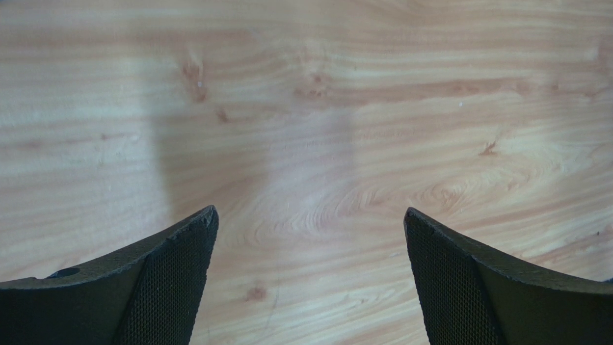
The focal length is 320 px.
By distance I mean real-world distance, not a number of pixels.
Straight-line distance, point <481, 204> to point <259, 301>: 0.24 meters.
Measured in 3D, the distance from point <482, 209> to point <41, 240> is 0.37 meters.
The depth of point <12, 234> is 0.20 meters.
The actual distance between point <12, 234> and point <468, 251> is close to 0.25 meters.
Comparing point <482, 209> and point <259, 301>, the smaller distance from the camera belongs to point <259, 301>.
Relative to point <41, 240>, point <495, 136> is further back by 0.11 meters.
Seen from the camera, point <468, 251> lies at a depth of 0.09 meters.
